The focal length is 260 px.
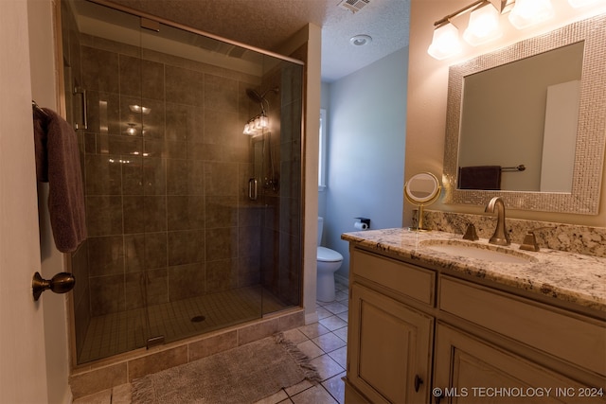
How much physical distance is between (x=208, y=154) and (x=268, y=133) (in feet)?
2.06

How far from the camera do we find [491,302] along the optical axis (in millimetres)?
793

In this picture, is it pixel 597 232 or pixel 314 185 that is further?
pixel 314 185

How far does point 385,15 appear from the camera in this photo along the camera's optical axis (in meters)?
1.98

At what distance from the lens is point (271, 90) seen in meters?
2.47

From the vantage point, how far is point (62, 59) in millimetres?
1440

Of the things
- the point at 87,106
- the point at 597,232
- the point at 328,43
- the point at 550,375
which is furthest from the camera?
the point at 328,43

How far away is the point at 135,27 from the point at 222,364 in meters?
2.48

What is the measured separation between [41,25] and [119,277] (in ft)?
6.12

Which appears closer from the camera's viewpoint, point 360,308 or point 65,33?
point 360,308

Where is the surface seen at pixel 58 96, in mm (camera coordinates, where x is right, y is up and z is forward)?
(-1310, 562, 1409)

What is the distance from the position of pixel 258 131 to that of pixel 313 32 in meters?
1.00

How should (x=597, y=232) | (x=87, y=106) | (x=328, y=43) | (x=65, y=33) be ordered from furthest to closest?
(x=328, y=43) > (x=87, y=106) > (x=65, y=33) > (x=597, y=232)

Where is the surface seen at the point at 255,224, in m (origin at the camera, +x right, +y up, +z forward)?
(-0.51, -0.24, 2.83)

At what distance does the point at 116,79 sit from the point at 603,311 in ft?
9.74

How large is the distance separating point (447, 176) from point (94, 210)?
2.60m

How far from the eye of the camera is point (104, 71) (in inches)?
82.9

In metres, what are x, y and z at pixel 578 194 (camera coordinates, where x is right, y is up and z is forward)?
(1.05, 0.03, 1.01)

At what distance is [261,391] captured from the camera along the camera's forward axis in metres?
1.51

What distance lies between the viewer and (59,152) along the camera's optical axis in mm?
944

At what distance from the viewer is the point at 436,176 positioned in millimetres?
1502

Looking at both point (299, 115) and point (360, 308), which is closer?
point (360, 308)

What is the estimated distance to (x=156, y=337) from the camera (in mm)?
1764
